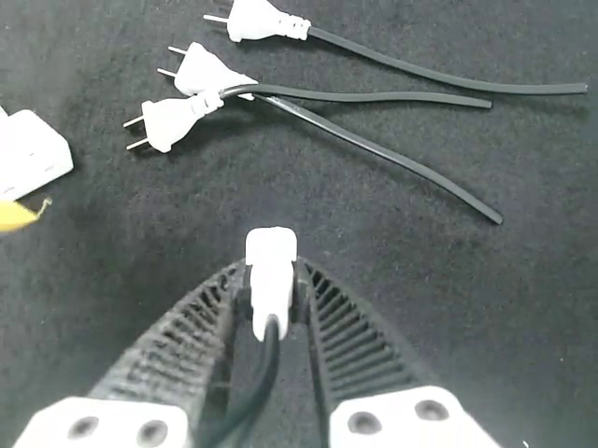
Query: Estimate how far from the lens the spot at pixel (x=359, y=233) is.
A: 19.5 cm
B: 29.2 cm
Result: A: 19.5 cm
Query: What's the distance from my viewpoint to the spot at pixel (x=15, y=423)?
A: 19.2 cm
B: 9.3 cm
Result: A: 19.2 cm
Query: The spot at pixel (x=264, y=183) — depth?
A: 20.3 cm
B: 83.7 cm
C: 41.2 cm
Result: A: 20.3 cm
Query: What's the range from the camera to the spot at pixel (x=213, y=249)?
A: 19.9 cm
B: 28.0 cm
C: 14.1 cm
Result: A: 19.9 cm
Query: Tell me the distance from the viewpoint to the spot at pixel (x=328, y=106).
A: 20.9 cm
B: 32.7 cm
Result: A: 20.9 cm
Query: Where along the depth axis is the spot at pixel (x=52, y=396), counting from the camera?
A: 131.4 cm
B: 69.3 cm
C: 19.3 cm
D: 36.6 cm
Result: C: 19.3 cm
